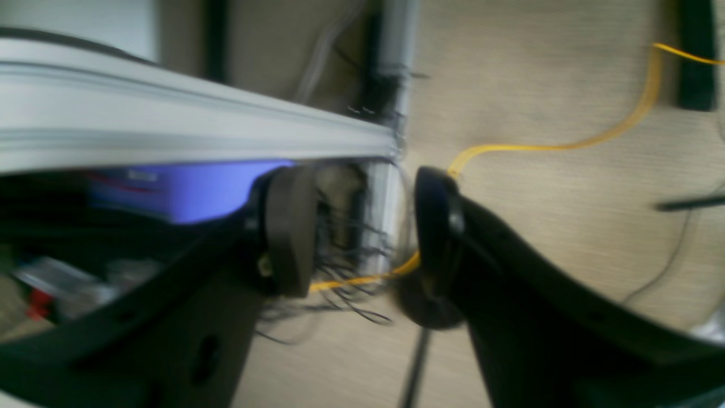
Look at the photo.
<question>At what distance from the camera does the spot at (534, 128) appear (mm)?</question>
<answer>381 mm</answer>
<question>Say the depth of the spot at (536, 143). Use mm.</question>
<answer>383 mm</answer>
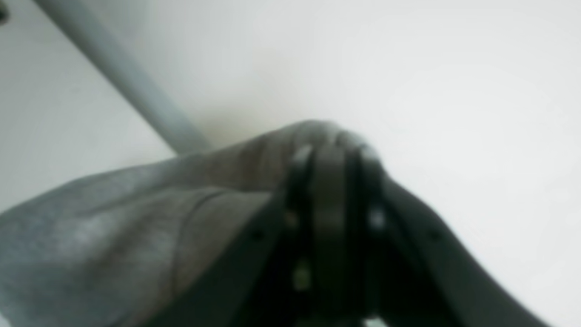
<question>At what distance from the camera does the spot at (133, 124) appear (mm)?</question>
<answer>688 mm</answer>
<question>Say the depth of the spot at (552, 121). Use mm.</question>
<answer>444 mm</answer>
